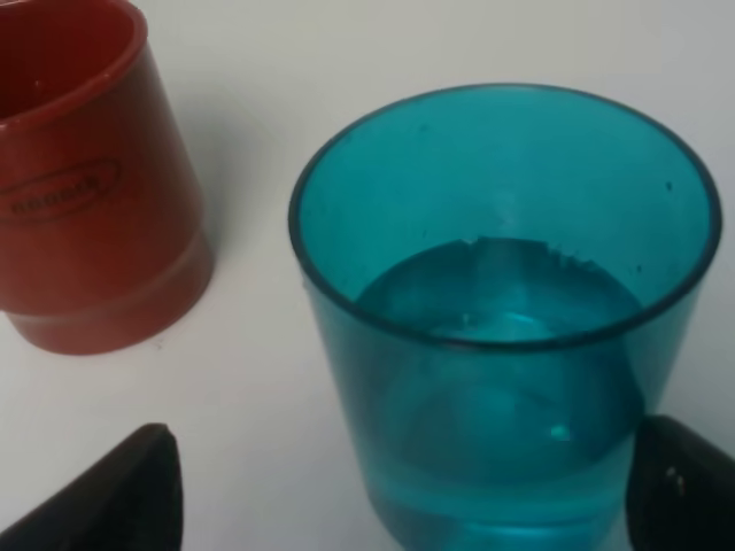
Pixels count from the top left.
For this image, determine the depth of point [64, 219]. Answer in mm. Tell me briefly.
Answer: From where the picture was taken, point [64, 219] is about 190 millimetres away.
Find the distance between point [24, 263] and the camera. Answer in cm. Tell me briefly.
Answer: From where the picture was taken, point [24, 263] is about 19.6 centimetres away.
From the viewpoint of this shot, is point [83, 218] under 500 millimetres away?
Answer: Yep
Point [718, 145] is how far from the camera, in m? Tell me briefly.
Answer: Along the camera's viewing axis, point [718, 145] is 0.270 metres out.
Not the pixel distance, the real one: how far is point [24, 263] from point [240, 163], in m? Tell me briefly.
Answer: The segment joining point [24, 263] and point [240, 163] has a length of 0.113 metres.
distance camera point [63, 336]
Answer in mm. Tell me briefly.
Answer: In camera coordinates, point [63, 336] has a depth of 218 millimetres.
